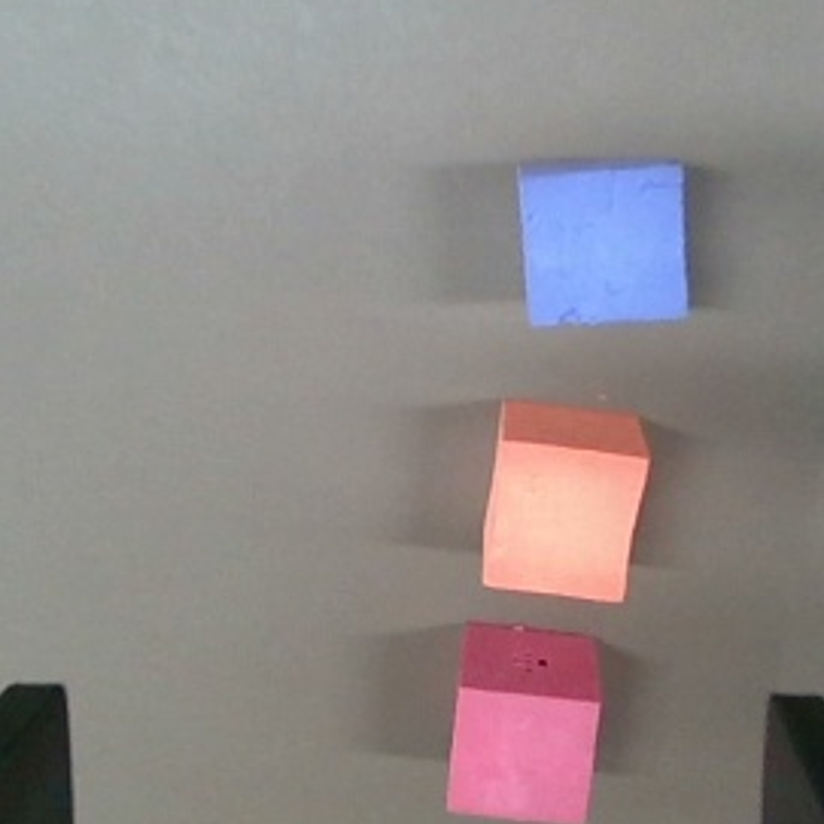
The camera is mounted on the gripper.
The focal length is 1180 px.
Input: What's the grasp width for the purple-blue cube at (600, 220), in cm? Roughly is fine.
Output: 6 cm
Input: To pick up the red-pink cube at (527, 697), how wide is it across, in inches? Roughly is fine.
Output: 2 in
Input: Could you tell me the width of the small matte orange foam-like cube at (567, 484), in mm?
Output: 60 mm
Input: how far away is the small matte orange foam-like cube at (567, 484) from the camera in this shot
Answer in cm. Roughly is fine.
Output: 47 cm
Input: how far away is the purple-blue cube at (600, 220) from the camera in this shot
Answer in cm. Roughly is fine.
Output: 45 cm
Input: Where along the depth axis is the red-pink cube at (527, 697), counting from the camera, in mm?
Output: 491 mm
